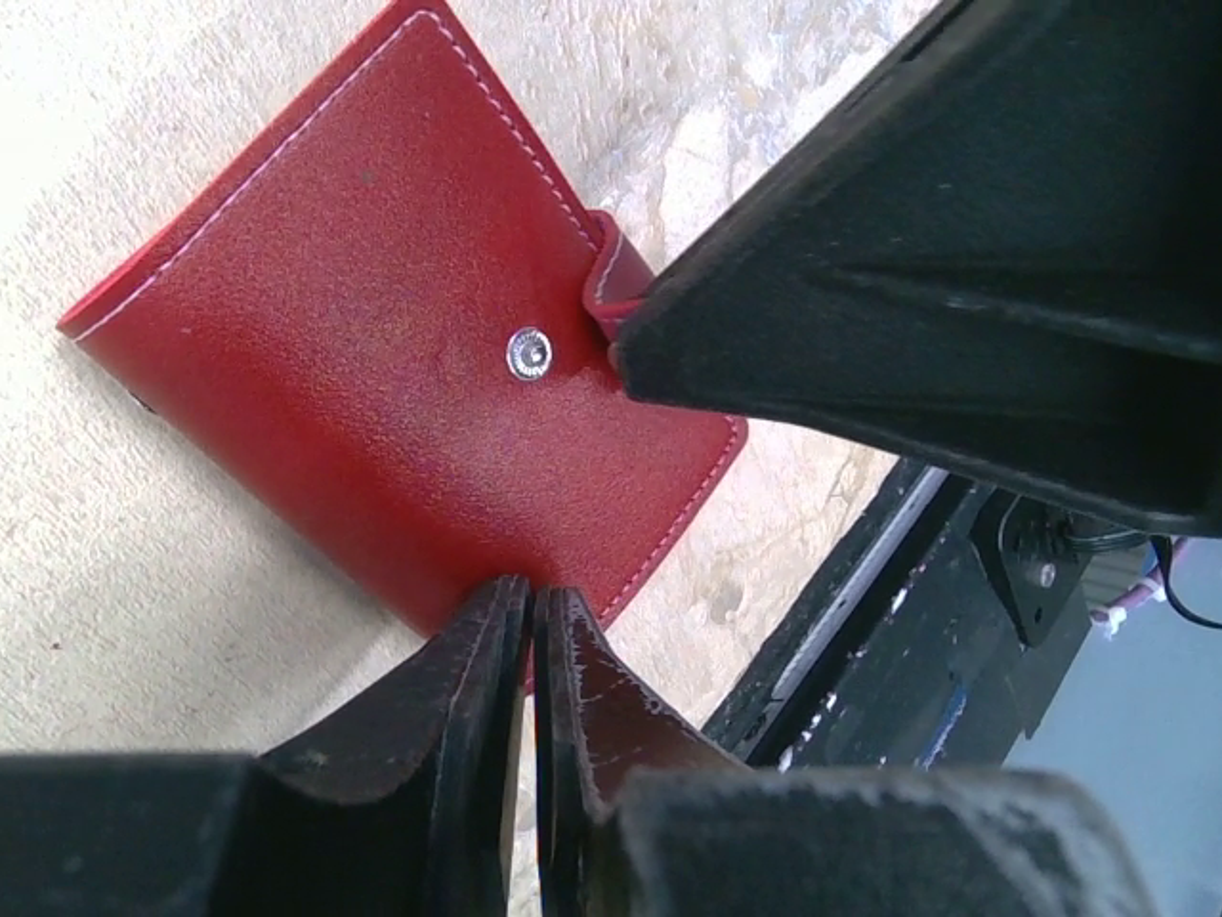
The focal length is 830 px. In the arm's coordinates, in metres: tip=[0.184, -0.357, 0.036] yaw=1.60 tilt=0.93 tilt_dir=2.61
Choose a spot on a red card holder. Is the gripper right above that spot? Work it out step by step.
Red card holder: at (310, 316)
Going straight down, the gripper lands at: (531, 598)
Error right in the image: about -0.039 m
Error up in the image: about 0.048 m
Image right, in the arm's axes = (cos(yaw), sin(yaw)) = (cos(1.60), sin(1.60)) = (-0.029, 1.000)
Image up, in the arm's axes = (-sin(yaw), cos(yaw)) = (-1.000, -0.029)
Move = error right * image right + error up * image up = -0.039 * (-0.029, 1.000) + 0.048 * (-1.000, -0.029) = (-0.047, -0.040) m
Goal = tip + move = (0.184, -0.357) + (-0.047, -0.040) = (0.137, -0.397) m
Distance to move = sqrt((-0.047)^2 + (-0.040)^2) = 0.062 m
Lined up (within 0.02 m)? 0.062 >= 0.02, so no
